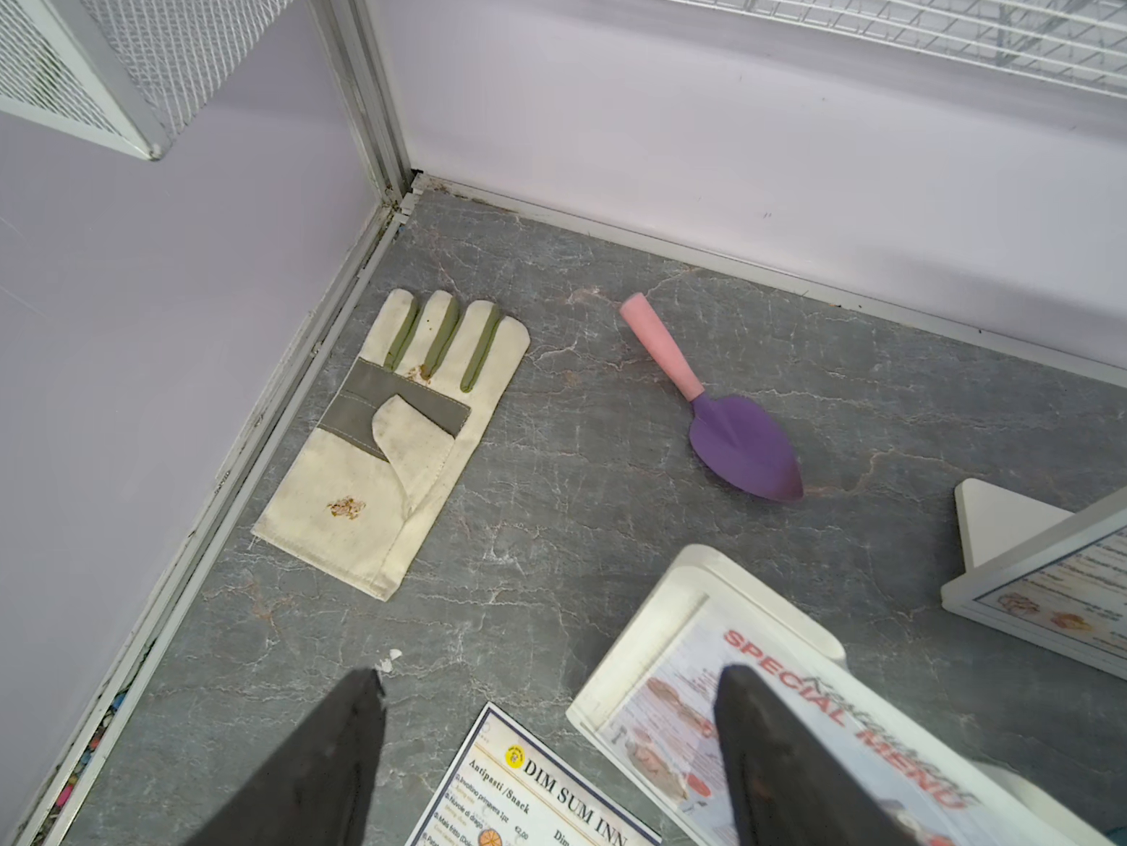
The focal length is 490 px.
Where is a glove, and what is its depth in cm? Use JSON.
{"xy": [361, 495], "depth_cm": 40.7}
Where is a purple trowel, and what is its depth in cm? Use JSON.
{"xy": [742, 443], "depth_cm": 41.8}
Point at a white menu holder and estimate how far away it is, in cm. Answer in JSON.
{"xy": [1104, 582], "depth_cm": 30.8}
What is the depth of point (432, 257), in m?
0.503
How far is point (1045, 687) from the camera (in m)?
0.358
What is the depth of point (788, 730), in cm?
7.5
